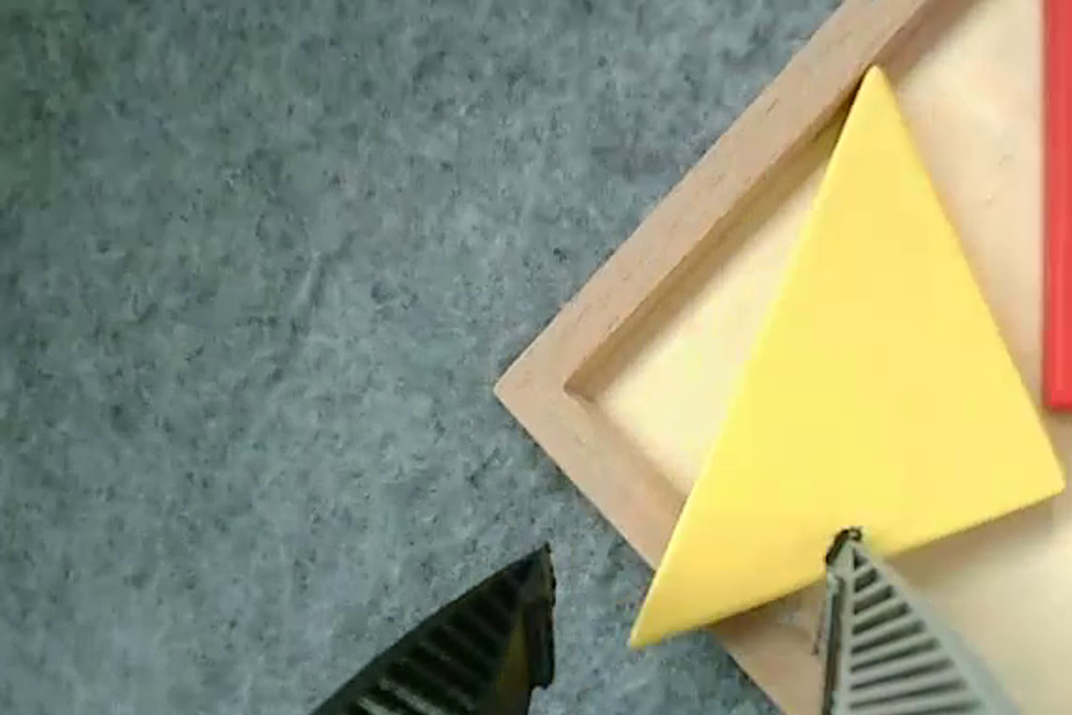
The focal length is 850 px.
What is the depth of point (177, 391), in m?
0.182
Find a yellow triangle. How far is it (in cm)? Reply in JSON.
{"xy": [883, 413], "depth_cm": 12.3}
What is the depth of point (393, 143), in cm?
16.3
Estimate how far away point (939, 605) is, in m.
0.133
